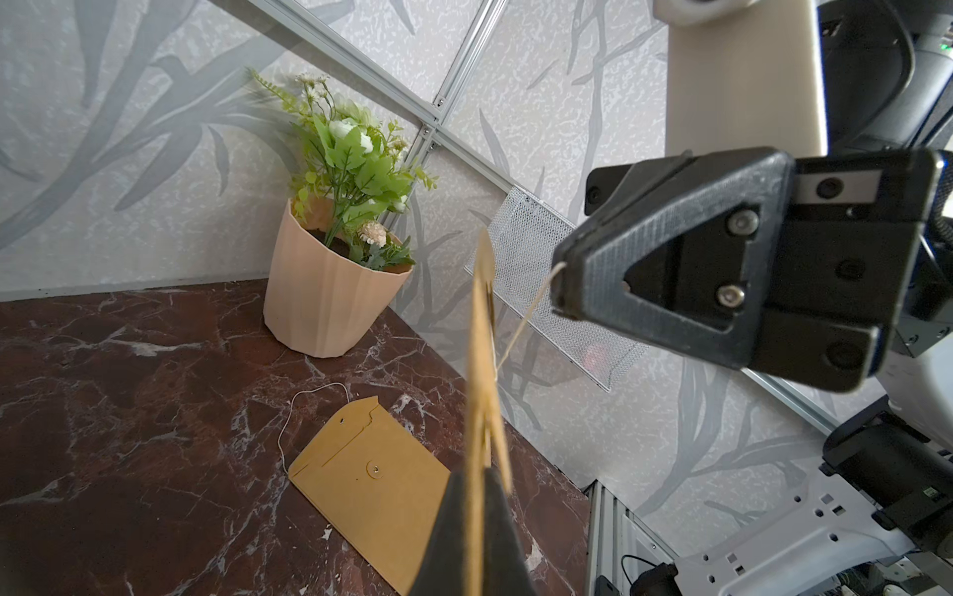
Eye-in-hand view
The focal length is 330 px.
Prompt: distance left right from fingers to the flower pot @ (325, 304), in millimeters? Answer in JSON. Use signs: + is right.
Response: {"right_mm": -210}

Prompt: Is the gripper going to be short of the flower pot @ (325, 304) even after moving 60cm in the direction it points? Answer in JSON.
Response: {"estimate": false}

